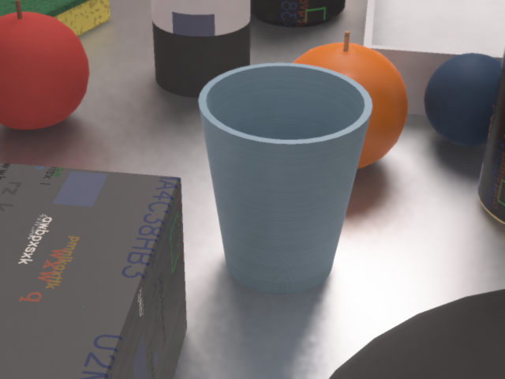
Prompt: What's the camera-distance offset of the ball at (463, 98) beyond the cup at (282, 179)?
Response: The ball at (463, 98) is farther from the camera than the cup at (282, 179) by 117 millimeters.

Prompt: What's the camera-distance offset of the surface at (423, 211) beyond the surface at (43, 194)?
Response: The surface at (423, 211) is farther from the camera than the surface at (43, 194) by 124 millimeters.

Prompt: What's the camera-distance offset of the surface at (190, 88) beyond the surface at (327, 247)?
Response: The surface at (190, 88) is farther from the camera than the surface at (327, 247) by 156 millimeters.

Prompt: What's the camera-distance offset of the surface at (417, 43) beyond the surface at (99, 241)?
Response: The surface at (417, 43) is farther from the camera than the surface at (99, 241) by 307 millimeters.

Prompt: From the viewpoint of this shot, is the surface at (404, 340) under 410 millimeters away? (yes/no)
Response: yes

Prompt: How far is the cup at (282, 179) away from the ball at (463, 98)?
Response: The ball at (463, 98) lies at a distance from the cup at (282, 179) of about 159 millimeters.

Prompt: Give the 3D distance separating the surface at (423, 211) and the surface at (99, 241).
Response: The surface at (423, 211) and the surface at (99, 241) sit about 197 millimeters from each other.

